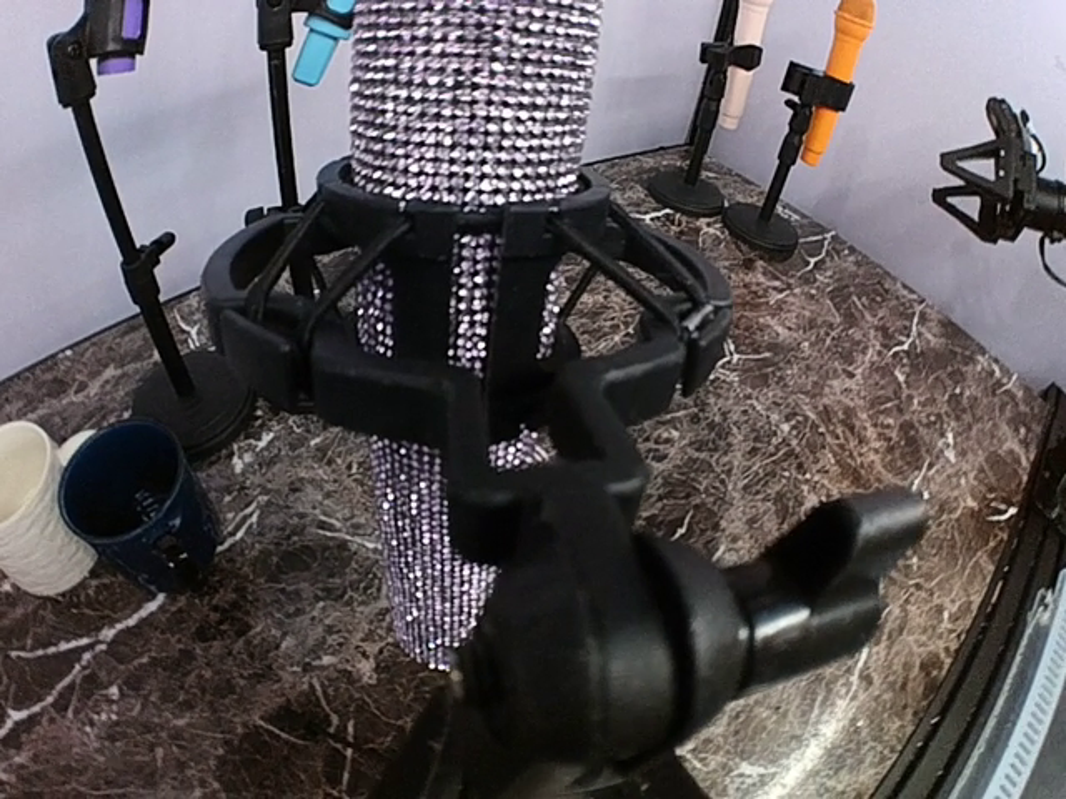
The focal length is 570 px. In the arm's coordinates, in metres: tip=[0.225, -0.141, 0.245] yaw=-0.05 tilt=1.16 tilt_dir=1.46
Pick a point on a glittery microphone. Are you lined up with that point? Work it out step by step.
Glittery microphone: pixel (472, 90)
Where the gripper would land if lowered straight down: (482, 787)
Error right in the image ~ -0.016 m
Error up in the image ~ 0.066 m
Image right, in the arm's axes = (cos(yaw), sin(yaw)) = (cos(-0.05), sin(-0.05)) = (0.999, -0.050)
Image up, in the arm's axes = (-sin(yaw), cos(yaw)) = (0.050, 0.999)
Move = error right * image right + error up * image up = -0.016 * (0.999, -0.050) + 0.066 * (0.050, 0.999) = (-0.013, 0.067) m
Goal = tip + move = (0.225, -0.141) + (-0.013, 0.067) = (0.212, -0.074) m
Distance to move = sqrt((-0.013)**2 + 0.067**2) = 0.068 m
Lined up (within 0.02 m)? 0.068 >= 0.02, so no
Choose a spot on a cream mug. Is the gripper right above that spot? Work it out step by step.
Cream mug: pixel (45, 558)
Where the gripper would land if lowered straight down: (482, 787)
Error right in the image ~ -0.294 m
Error up in the image ~ 0.089 m
Image right, in the arm's axes = (cos(yaw), sin(yaw)) = (cos(-0.05), sin(-0.05)) = (0.999, -0.050)
Image up, in the arm's axes = (-sin(yaw), cos(yaw)) = (0.050, 0.999)
Move = error right * image right + error up * image up = -0.294 * (0.999, -0.050) + 0.089 * (0.050, 0.999) = (-0.289, 0.104) m
Goal = tip + move = (0.225, -0.141) + (-0.289, 0.104) = (-0.064, -0.037) m
Distance to move = sqrt((-0.289)**2 + 0.104**2) = 0.307 m
Lined up (within 0.02 m)? 0.307 >= 0.02, so no
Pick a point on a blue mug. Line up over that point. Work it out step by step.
Blue mug: pixel (135, 500)
Where the gripper would land if lowered straight down: (482, 787)
Error right in the image ~ -0.246 m
Error up in the image ~ 0.151 m
Image right, in the arm's axes = (cos(yaw), sin(yaw)) = (cos(-0.05), sin(-0.05)) = (0.999, -0.050)
Image up, in the arm's axes = (-sin(yaw), cos(yaw)) = (0.050, 0.999)
Move = error right * image right + error up * image up = -0.246 * (0.999, -0.050) + 0.151 * (0.050, 0.999) = (-0.238, 0.163) m
Goal = tip + move = (0.225, -0.141) + (-0.238, 0.163) = (-0.013, 0.022) m
Distance to move = sqrt((-0.238)**2 + 0.163**2) = 0.288 m
Lined up before moving (within 0.02 m)? 0.288 >= 0.02, so no
